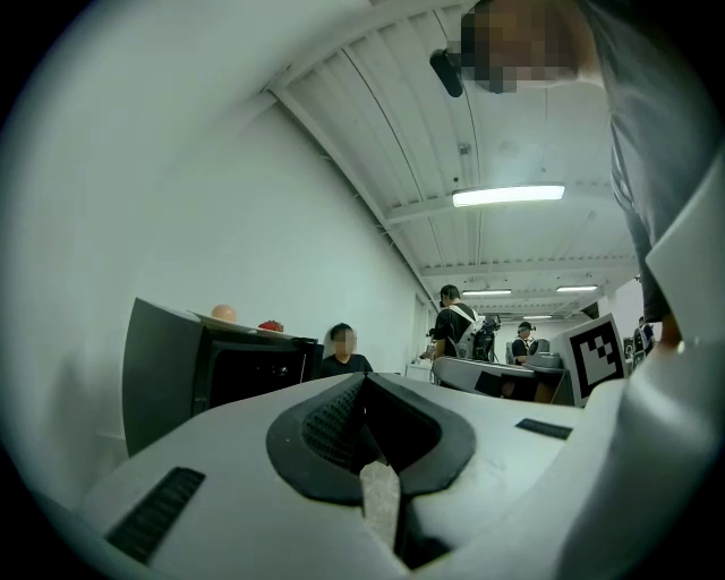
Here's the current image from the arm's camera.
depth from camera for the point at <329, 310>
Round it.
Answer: Roughly 149 centimeters
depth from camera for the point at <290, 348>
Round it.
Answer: Roughly 43 centimeters
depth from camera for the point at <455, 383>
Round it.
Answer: Roughly 14 centimeters
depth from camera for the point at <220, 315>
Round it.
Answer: Roughly 26 centimeters
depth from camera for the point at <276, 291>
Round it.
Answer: Roughly 108 centimeters
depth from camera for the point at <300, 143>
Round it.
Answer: Roughly 119 centimeters
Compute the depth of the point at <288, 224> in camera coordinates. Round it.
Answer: Roughly 115 centimeters
